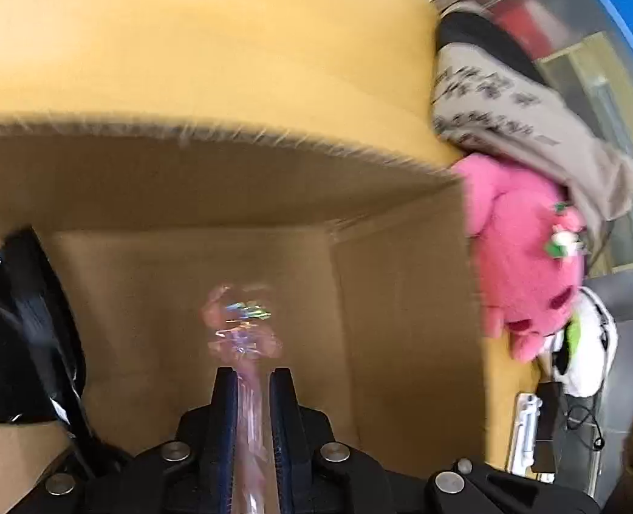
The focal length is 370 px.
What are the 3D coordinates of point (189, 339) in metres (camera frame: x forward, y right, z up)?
(0.141, -0.051, -0.033)

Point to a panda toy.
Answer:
(585, 349)

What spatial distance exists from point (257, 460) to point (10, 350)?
11.2 cm

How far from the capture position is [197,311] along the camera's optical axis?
14.5cm

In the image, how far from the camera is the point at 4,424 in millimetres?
82

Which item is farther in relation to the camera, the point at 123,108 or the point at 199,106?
the point at 199,106

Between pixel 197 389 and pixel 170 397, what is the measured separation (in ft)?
0.039

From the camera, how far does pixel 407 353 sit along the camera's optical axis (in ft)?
0.560

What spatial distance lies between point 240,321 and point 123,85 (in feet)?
0.417

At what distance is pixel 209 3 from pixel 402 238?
197 millimetres

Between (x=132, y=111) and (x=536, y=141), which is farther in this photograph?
(x=536, y=141)

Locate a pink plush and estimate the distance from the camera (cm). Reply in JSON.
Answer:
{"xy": [524, 251], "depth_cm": 28.4}

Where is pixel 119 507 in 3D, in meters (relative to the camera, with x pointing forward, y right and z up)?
(0.050, -0.035, -0.047)

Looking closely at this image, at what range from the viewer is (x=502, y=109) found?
0.334m

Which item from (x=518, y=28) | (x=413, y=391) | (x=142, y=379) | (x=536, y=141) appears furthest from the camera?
(x=518, y=28)

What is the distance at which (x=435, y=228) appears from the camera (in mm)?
160

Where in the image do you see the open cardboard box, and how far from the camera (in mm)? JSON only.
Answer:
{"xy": [403, 300], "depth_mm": 174}

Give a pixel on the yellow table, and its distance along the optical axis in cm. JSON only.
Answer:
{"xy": [87, 33], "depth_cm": 14.2}

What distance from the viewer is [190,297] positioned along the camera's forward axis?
14.5 centimetres

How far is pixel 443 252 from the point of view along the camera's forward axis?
0.158 meters

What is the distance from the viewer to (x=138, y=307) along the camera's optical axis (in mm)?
129
